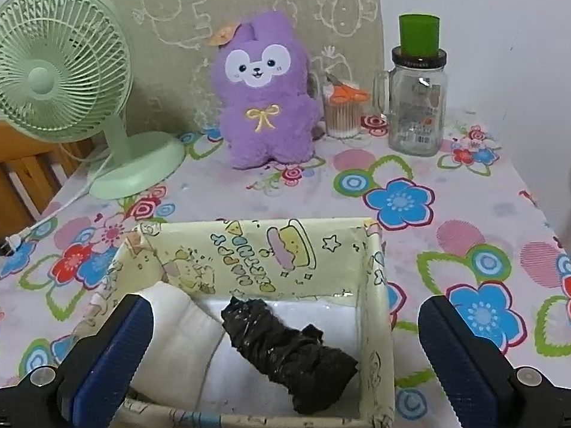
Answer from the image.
Is a gripper opening of 27 cm wide enough to fit around the purple plush bunny? Format: JSON
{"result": true}

If the purple plush bunny stays put, does the pale yellow patterned box located at (246,258) need a nudge closer to the camera or farther from the camera to meet it? Format: JSON
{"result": "farther"}

In the image, is the pale yellow patterned box located at (246,258) up or down from the black plastic bag roll? Format: JSON
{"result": "up"}

If the purple plush bunny were pushed to the black plastic bag roll, would it move closer to the viewer or farther from the viewer? Format: JSON
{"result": "closer"}

is the purple plush bunny down or up from the black plastic bag roll in the photo? one word answer
Format: JSON
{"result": "up"}

